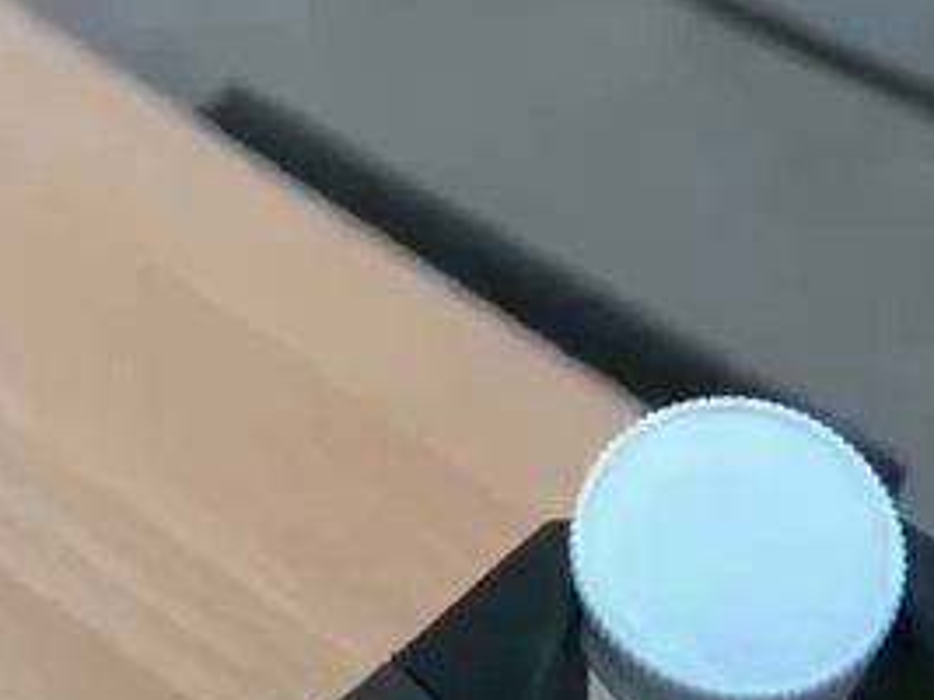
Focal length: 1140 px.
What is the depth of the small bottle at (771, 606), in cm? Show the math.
Actual span: about 2.4 cm
Edge pixels: (582, 630), (905, 589)
Span in pixels = sqrt((905 - 582)^2 + (630 - 589)^2) = 326 px
Distance = focal length * actual span / span in pixels = 1140 * 2.4 / 326 = 8.4 cm
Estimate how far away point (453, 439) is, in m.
0.19
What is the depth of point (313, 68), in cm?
178.0
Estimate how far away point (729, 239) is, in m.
1.58
